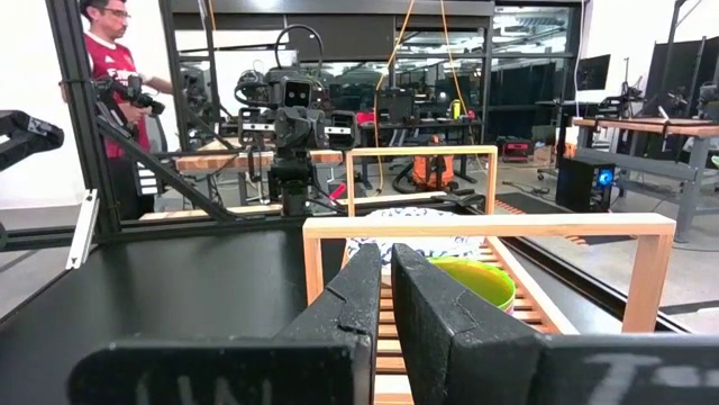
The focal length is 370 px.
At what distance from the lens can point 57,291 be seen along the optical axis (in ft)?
1.65

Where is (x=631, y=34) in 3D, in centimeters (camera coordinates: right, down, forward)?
(317.2, -189.6, 417.1)

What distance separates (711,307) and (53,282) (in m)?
2.61

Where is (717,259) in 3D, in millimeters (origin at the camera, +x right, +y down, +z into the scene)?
(2316, 391, 2329)

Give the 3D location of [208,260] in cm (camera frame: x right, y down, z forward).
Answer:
(-24.2, 10.0, 59.0)

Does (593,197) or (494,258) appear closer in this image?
(494,258)

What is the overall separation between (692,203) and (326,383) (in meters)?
3.48

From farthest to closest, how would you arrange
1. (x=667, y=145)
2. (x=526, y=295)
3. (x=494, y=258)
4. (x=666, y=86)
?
(x=666, y=86)
(x=667, y=145)
(x=494, y=258)
(x=526, y=295)

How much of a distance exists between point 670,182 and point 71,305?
12.400ft

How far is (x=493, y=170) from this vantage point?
0.61m

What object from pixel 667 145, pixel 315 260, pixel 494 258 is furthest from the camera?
pixel 667 145

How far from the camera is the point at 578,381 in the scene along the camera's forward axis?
0.04 metres

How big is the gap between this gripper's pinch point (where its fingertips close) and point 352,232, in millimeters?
128

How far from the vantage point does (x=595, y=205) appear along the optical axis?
118.12 inches

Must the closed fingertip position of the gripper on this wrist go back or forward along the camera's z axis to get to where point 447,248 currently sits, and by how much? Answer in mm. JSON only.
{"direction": "forward", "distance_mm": 335}

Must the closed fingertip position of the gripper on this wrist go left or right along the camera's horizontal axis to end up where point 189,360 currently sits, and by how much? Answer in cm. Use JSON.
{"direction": "left", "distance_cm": 2.6}

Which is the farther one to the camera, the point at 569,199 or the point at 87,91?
the point at 569,199

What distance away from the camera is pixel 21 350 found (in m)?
0.38

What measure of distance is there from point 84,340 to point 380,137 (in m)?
3.41

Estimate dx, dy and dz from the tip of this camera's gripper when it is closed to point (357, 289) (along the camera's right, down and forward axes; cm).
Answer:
(-1.0, 0.0, -3.4)

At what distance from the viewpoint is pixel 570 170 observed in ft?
10.44

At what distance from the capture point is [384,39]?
4236 mm

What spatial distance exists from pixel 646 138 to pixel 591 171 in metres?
0.59

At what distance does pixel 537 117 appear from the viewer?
492.0cm

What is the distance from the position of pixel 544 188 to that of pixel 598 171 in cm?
80.8

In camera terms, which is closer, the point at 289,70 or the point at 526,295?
the point at 526,295

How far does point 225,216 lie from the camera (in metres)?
0.72
